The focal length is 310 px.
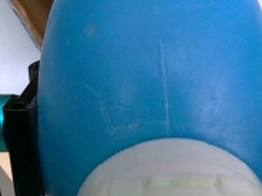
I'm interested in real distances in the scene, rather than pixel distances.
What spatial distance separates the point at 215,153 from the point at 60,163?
0.119ft

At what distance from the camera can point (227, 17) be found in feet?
0.253

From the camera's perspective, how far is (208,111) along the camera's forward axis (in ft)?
0.234

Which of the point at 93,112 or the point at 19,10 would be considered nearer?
the point at 93,112

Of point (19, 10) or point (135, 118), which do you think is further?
point (19, 10)

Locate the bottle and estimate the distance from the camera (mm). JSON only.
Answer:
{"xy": [160, 65], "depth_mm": 71}

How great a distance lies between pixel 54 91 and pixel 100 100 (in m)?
0.014

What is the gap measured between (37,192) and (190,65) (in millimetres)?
55

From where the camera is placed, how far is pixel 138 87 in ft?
0.233

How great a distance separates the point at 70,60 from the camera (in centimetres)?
7.6

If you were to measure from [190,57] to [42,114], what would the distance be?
1.59 inches

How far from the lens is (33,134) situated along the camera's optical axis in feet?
0.278

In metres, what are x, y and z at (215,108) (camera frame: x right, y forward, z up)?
(0.019, 0.072, -0.002)

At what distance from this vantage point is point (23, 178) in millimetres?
87

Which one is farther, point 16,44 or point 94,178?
point 16,44

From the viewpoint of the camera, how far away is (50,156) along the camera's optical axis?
78mm

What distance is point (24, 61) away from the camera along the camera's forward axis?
40.9 cm

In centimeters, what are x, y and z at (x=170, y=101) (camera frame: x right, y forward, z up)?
(0.9, 7.0, -0.1)
